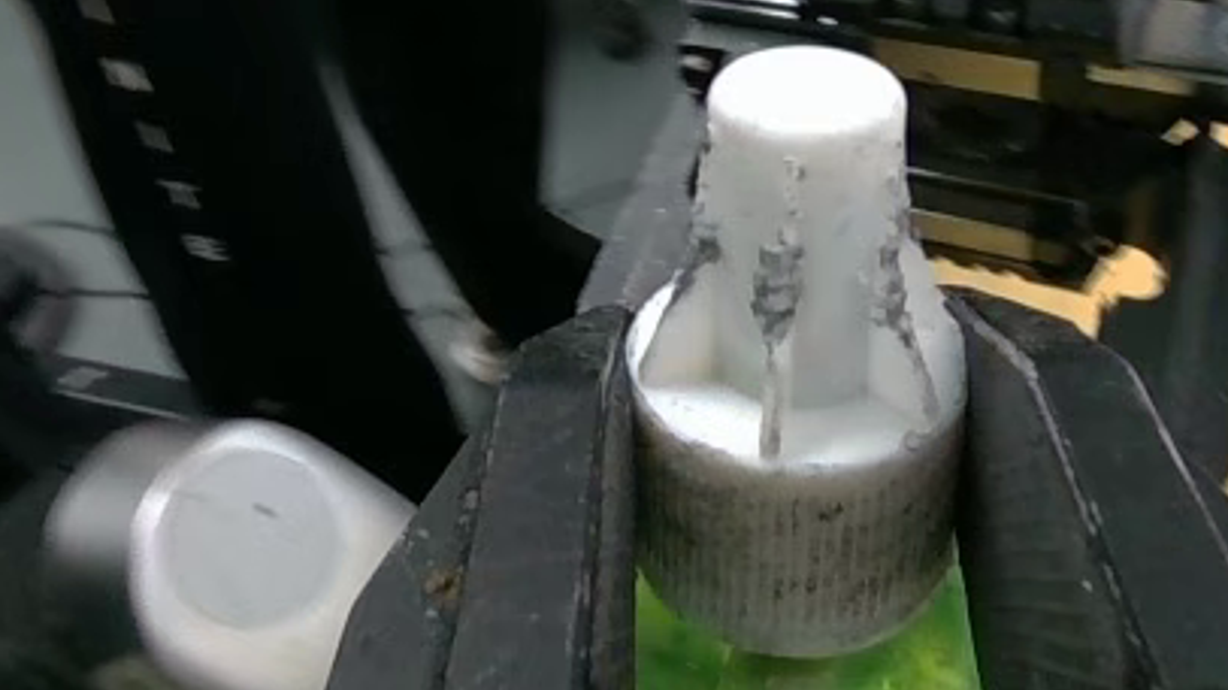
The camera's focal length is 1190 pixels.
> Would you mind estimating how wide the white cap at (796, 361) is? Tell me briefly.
roughly 2.4 cm
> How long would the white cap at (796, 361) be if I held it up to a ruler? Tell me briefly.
4.5 cm.
